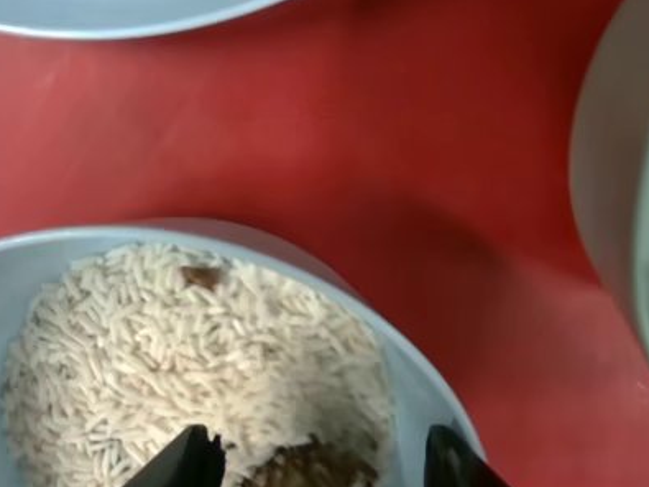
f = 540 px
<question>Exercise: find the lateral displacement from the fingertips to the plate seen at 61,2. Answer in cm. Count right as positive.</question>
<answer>-4.8</answer>
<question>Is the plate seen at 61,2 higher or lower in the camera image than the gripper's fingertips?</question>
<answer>higher</answer>
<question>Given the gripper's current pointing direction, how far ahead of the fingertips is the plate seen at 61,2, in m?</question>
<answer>0.039</answer>
